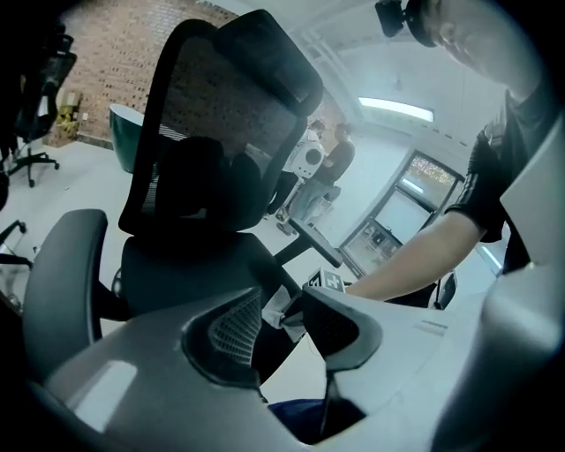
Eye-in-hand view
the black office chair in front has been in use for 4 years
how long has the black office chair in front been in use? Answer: 4 years
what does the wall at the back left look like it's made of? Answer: brick
I want the one farther from the camera, the spot at column 365, row 270 or the cloth seen at column 274, row 305. Answer: The spot at column 365, row 270
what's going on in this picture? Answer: a gripper is in front of a black mesh office chair in a bright room, with a person reaching in from the right and others in the background.
What is the distance between the camera and the spot at column 349, row 205? Answer: 2.39 metres
